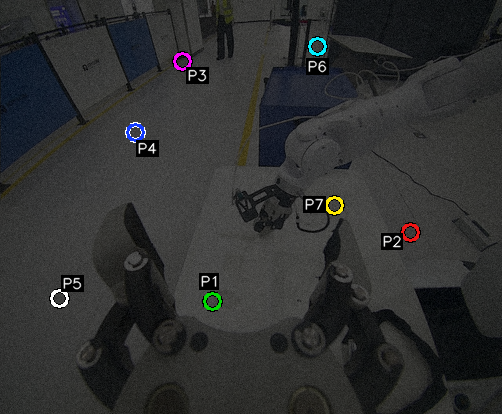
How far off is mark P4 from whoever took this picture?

~93.8 in

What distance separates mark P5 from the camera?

~42.1 in

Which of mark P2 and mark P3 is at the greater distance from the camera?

Mark P3

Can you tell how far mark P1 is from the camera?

~16.7 in

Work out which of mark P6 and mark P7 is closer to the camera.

Mark P7

